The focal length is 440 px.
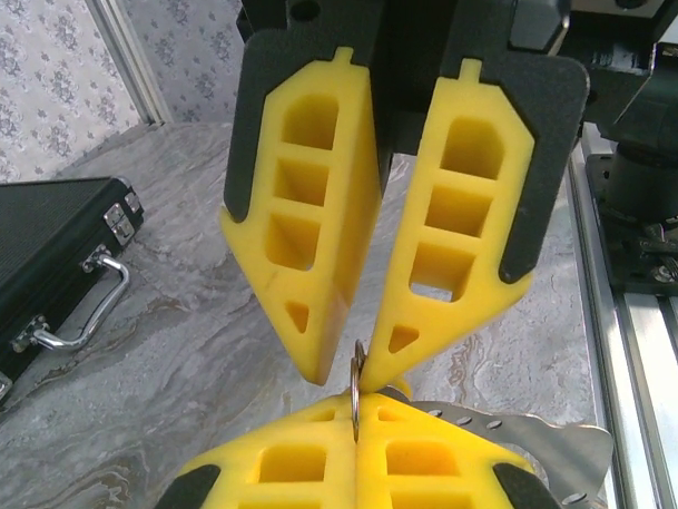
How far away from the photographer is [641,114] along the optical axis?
30.2 centimetres

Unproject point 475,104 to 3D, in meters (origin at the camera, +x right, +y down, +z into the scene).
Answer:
(0.025, -0.027, 0.079)

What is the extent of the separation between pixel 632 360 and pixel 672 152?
5.96 inches

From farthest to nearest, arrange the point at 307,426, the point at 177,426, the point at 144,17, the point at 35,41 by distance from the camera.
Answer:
1. the point at 144,17
2. the point at 35,41
3. the point at 177,426
4. the point at 307,426

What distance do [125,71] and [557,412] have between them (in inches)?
34.07

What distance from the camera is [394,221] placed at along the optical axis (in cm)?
44.6

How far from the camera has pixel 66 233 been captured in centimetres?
41.2

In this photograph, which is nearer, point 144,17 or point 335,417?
point 335,417

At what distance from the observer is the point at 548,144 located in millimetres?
77

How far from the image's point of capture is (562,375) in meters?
0.285

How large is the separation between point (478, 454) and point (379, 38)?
3.07 inches

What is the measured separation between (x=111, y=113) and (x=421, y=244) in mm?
864

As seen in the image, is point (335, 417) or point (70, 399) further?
point (70, 399)

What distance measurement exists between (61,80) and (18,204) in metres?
0.333

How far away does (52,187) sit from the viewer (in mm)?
487

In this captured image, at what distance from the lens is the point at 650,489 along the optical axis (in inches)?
8.99

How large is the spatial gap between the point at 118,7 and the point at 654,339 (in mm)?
889

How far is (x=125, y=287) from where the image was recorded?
42.9 cm

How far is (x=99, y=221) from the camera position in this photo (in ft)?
1.452

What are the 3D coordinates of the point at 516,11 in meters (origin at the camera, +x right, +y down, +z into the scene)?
(0.032, -0.044, 0.078)

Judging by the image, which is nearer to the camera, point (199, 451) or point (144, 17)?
point (199, 451)

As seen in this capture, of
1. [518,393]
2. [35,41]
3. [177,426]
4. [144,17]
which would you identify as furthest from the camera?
[144,17]

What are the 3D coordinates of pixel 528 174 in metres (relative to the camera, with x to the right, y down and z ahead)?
(0.034, -0.014, 0.078)
